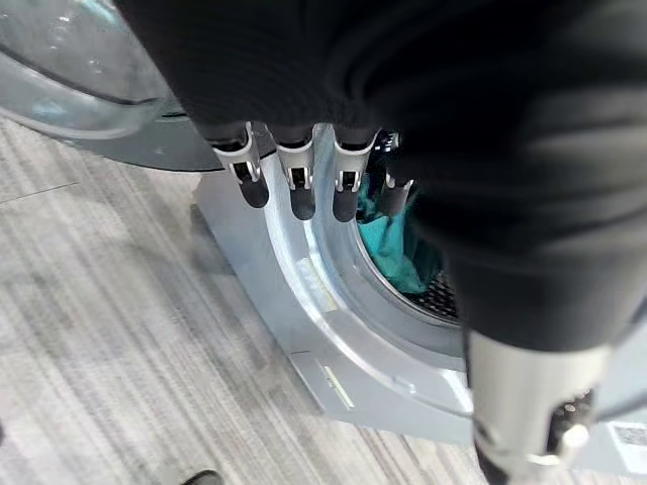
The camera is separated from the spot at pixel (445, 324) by 39.6 cm.
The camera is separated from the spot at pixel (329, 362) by 51.8 cm.
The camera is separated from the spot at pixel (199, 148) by 35.0 cm.
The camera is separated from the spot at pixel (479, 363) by 7.7 cm.
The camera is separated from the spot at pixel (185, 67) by 7.0 cm.
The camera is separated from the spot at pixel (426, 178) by 6.3 cm.
